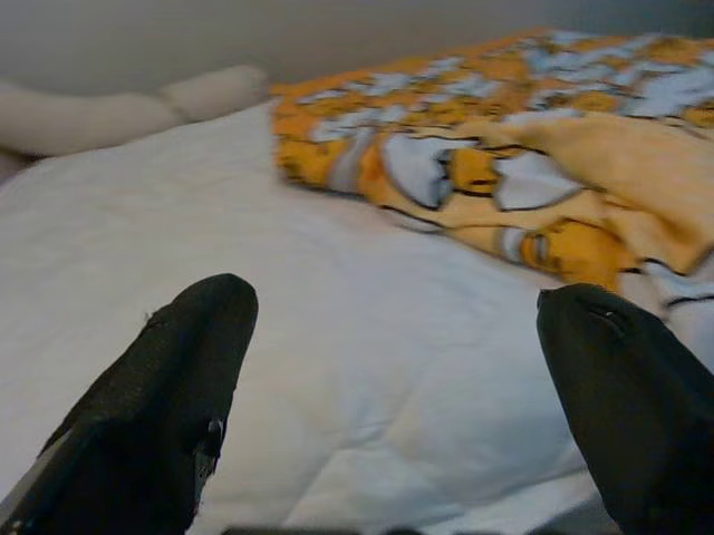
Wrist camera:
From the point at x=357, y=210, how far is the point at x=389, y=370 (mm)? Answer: 269 mm
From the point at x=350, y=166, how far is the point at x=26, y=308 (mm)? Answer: 433 mm
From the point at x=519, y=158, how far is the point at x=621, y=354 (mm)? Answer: 463 mm
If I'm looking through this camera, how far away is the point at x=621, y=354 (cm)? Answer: 7.2 cm
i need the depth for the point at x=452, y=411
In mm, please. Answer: 340 mm
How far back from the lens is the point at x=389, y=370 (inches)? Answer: 14.5 in
